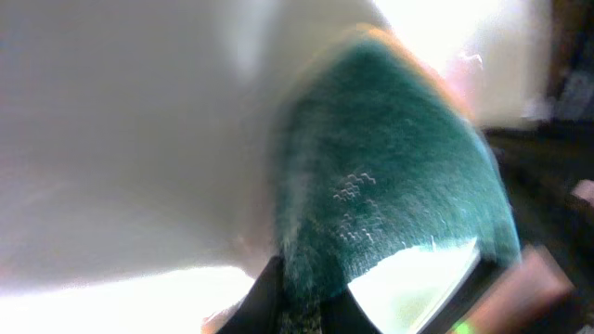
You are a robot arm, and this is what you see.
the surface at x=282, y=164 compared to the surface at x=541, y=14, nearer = The surface at x=282, y=164.
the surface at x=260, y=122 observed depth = 0.081 m.
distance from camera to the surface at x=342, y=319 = 0.059 m.
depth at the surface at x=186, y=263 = 0.090 m.
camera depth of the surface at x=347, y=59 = 0.086 m.
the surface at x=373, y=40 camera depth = 0.085 m.
